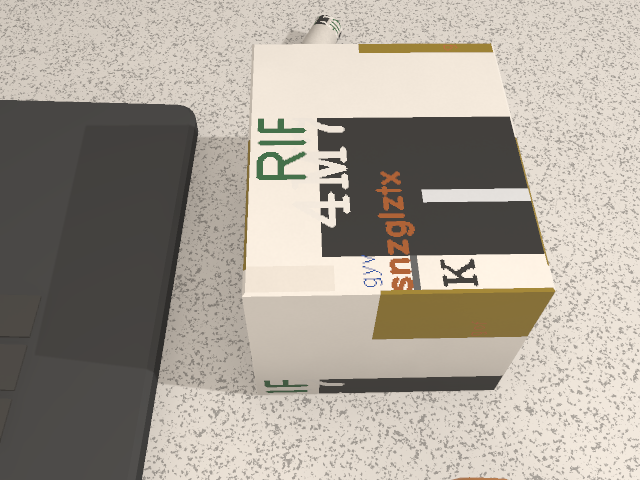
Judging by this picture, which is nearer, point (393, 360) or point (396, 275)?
point (396, 275)

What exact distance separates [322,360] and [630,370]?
115mm

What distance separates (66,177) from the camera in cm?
26.9

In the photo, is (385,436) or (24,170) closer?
(385,436)

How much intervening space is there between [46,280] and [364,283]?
0.129 m

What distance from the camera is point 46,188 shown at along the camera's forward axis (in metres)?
0.266

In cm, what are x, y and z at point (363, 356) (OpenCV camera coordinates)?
(1.3, 3.6, 20.8)

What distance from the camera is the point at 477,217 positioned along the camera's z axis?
18.9 cm

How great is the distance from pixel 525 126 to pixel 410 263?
0.155 metres

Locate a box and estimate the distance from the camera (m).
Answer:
(386,221), 0.187 m

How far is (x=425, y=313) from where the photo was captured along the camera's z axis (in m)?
0.185

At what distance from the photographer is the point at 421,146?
203mm

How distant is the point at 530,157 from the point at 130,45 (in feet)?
0.651

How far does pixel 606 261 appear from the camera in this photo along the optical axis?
26.6cm

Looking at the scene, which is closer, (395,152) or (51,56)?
(395,152)

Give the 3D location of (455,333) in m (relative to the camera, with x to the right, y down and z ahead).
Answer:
(0.039, 0.027, 0.196)

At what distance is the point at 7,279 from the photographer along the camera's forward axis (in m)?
0.243

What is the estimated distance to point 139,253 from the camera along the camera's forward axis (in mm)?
250
